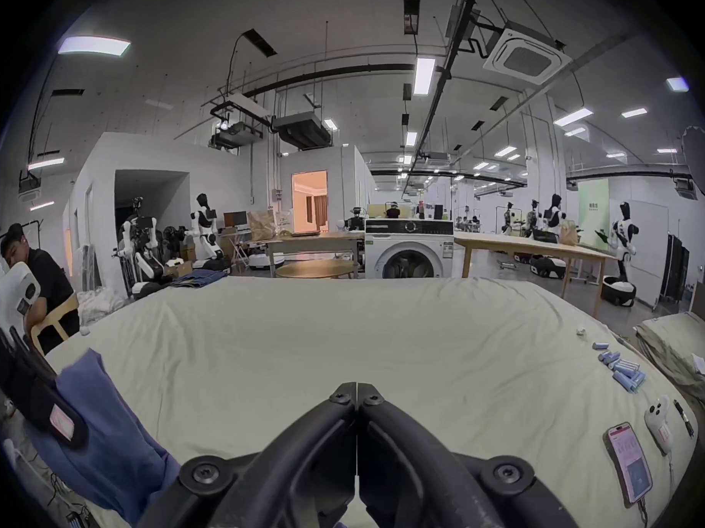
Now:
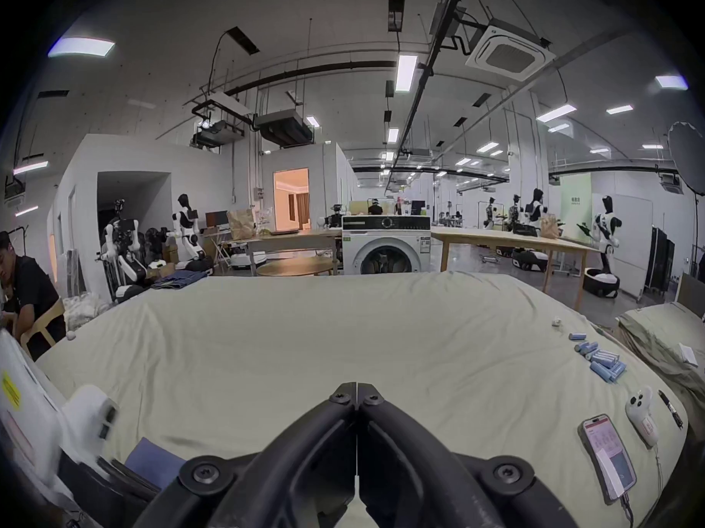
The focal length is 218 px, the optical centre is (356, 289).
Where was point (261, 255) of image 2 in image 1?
[280, 256]
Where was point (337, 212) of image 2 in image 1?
[356, 215]
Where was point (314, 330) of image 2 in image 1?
[343, 334]
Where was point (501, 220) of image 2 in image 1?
[519, 225]
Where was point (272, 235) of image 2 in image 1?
[293, 237]
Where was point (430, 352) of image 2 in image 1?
[463, 360]
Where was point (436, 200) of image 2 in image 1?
[453, 205]
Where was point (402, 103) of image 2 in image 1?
[419, 107]
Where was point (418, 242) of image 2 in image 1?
[441, 247]
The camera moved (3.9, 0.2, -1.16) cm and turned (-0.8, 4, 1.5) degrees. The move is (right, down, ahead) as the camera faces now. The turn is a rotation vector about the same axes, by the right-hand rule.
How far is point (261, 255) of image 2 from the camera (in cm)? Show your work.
Same point in image 1: (280, 256)
Lens distortion: small
Corrected for the turn = (280, 256) rotated by (0.8, -4, -1.5) degrees = (261, 254)
Shift in y = 254 - 255 = -1 px, too small to triangulate
Estimated depth ~ 392.0 cm
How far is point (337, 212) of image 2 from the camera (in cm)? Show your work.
Same point in image 1: (356, 215)
Lens distortion: small
Corrected for the turn = (356, 215) rotated by (0.8, -4, -1.5) degrees = (339, 212)
Shift in x = 339 - 337 = 2 px, too small to triangulate
Estimated depth ~ 274.9 cm
